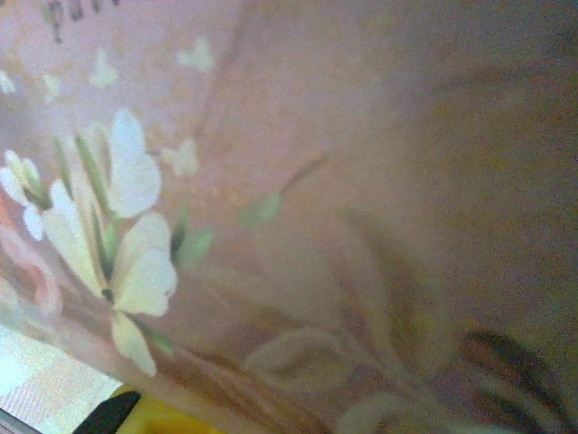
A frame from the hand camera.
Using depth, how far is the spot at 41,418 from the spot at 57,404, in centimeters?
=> About 7.6cm.
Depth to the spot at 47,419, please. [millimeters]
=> About 402mm.
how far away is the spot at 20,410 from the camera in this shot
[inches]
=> It's about 17.8in away.
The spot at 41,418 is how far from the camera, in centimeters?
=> It's about 41.1cm away.
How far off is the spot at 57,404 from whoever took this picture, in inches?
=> Approximately 14.4in.
